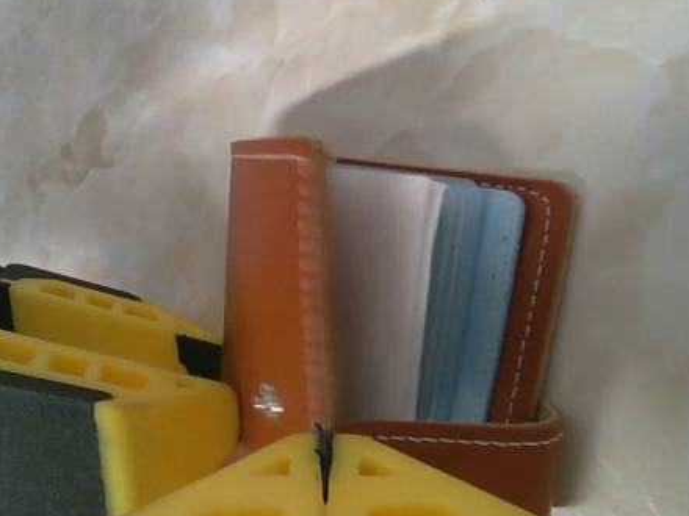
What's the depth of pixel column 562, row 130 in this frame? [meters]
About 0.116 meters.
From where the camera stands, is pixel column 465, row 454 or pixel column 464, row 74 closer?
Pixel column 465, row 454.
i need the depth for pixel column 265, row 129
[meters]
About 0.170 meters.
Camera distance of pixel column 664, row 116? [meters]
About 0.105 meters.
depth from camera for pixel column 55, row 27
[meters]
About 0.260 meters.
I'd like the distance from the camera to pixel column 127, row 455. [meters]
About 0.117 meters.
